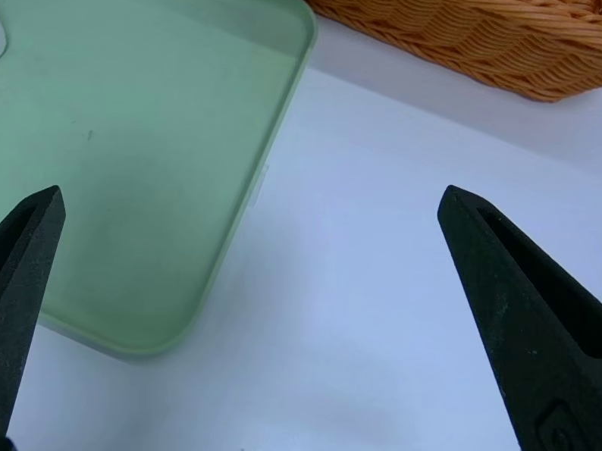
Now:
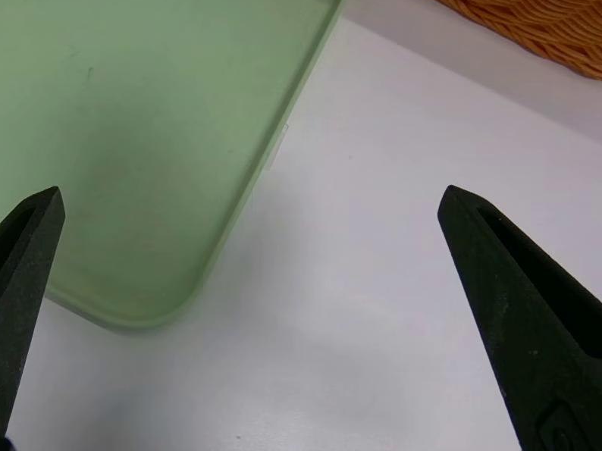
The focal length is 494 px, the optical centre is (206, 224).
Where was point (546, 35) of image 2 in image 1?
[491, 68]
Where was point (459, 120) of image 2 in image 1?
[422, 149]
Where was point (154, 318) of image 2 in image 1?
[158, 346]
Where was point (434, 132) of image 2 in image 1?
[399, 161]
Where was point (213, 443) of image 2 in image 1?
out of view
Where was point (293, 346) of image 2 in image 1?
[285, 363]
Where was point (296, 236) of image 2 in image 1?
[282, 263]
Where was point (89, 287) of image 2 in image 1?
[98, 323]
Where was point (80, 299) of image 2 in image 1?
[91, 334]
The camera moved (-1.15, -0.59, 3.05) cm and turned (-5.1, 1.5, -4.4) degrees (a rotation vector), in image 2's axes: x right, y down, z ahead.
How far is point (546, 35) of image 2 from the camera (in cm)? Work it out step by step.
Same point in image 1: (491, 68)
Lens distortion: small
Without the rotation = (491, 68) rotated by (5.1, -1.5, 4.4) degrees = (495, 44)
Parallax in x = 495 - 546 = -51 px
Pixels from centre = 495 - 206 = 289 px
Depth = (focal length * move right - pixels from centre * move ahead) / parallax = (494 * (-1.15) - 289 * 3.05) / (-51) = (-568.1 - 881.45) / (-51) = -1449.55 / (-51) = 28.4 cm
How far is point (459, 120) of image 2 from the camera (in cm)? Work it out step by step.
Same point in image 1: (422, 149)
Lens distortion: small
Without the rotation = (422, 149) rotated by (5.1, -1.5, 4.4) degrees = (417, 121)
Parallax in x = 417 - 459 = -42 px
Pixels from centre = 417 - 206 = 211 px
Depth = (focal length * move right - pixels from centre * move ahead) / parallax = (494 * (-1.15) - 211 * 3.05) / (-42) = (-568.1 - 643.55) / (-42) = -1211.65 / (-42) = 28.8 cm
